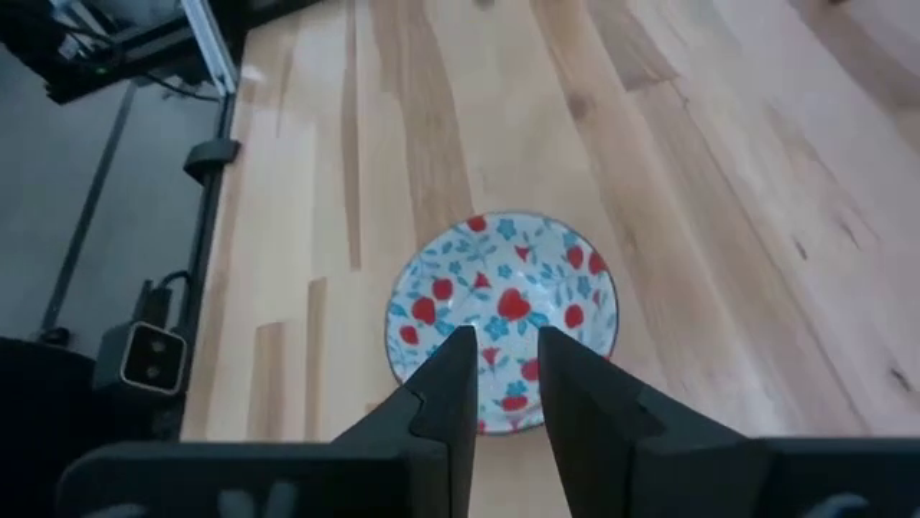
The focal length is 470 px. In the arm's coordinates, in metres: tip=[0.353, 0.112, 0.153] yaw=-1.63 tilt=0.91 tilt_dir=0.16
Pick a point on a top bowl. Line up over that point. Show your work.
Top bowl: at (509, 275)
Going straight down, the gripper lands at: (565, 446)
Error right in the picture ≈ -0.022 m
Error up in the picture ≈ 0.096 m
Picture right, in the arm's axes = (cos(yaw), sin(yaw)) = (cos(-1.63), sin(-1.63)) = (-0.059, -0.998)
Picture up, in the arm's axes = (-sin(yaw), cos(yaw)) = (0.998, -0.059)
Move = error right × picture right + error up × picture up = -0.022 × (-0.059, -0.998) + 0.096 × (0.998, -0.059) = (0.097, 0.016) m
Target = tip + move = (0.353, 0.112) + (0.097, 0.016) = (0.450, 0.128) m
Length of the move = √(0.097² + 0.016²) = 0.098 m
Lined up before moving (within 0.02 m)? 0.098 ≥ 0.02, so no
